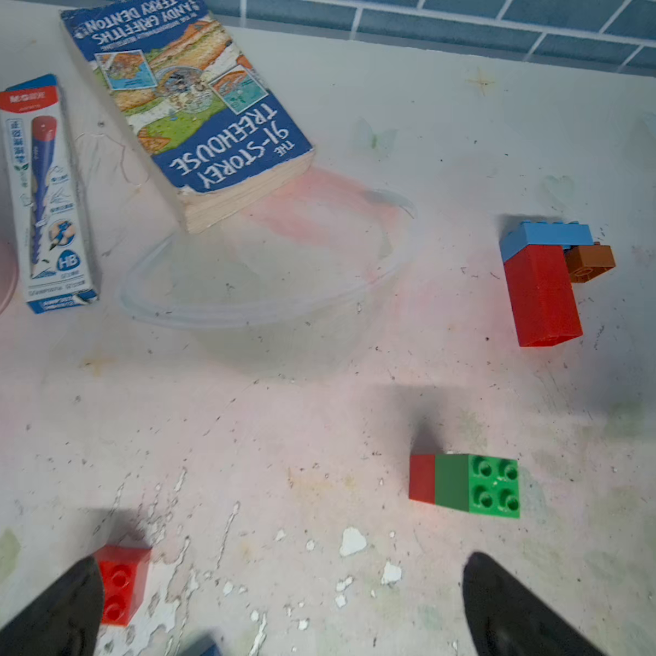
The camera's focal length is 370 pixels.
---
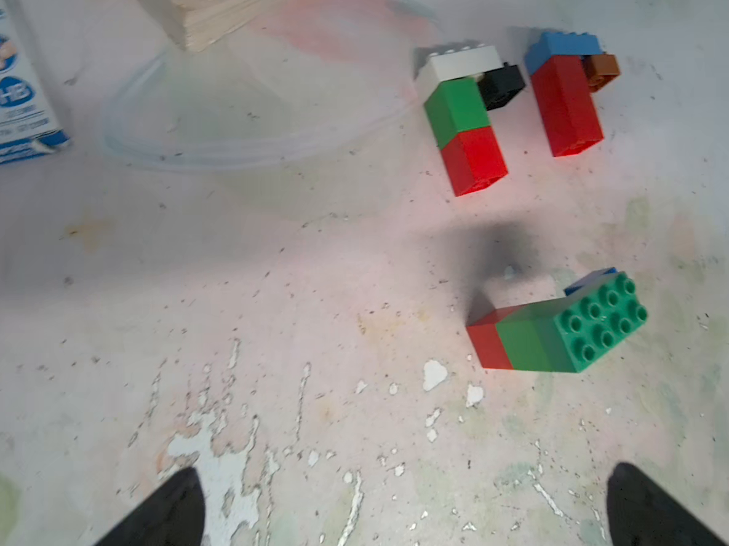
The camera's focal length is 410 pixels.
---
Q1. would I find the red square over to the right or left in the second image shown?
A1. Right

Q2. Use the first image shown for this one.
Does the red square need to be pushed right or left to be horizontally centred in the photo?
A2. Right

